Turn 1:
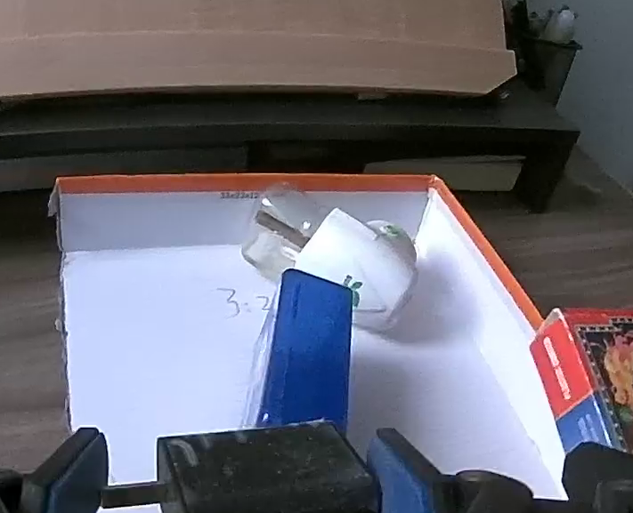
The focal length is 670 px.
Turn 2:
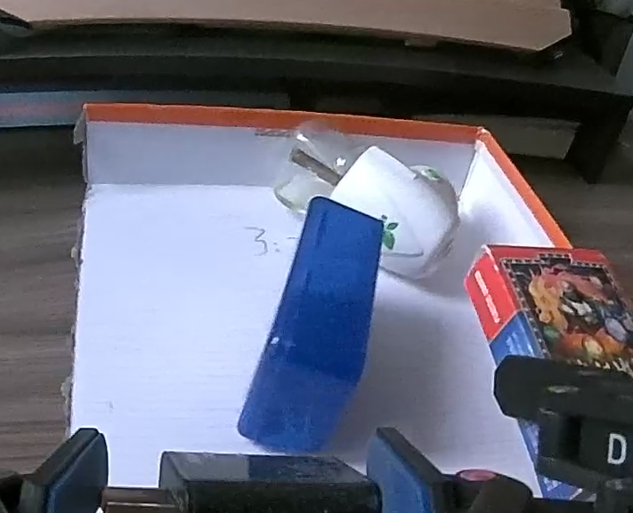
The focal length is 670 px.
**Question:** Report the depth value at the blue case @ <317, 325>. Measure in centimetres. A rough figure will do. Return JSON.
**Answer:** {"estimate_cm": 22}

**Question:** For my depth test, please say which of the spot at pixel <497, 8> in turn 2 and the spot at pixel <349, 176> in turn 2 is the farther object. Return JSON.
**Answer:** {"estimate": "spot at pixel <497, 8> in turn 2"}

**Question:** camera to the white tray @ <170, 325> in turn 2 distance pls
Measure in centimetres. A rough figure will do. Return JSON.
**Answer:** {"estimate_cm": 28}

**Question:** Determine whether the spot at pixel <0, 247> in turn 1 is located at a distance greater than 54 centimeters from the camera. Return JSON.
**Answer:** {"estimate": false}

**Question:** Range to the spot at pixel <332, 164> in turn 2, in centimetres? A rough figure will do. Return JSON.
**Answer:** {"estimate_cm": 33}

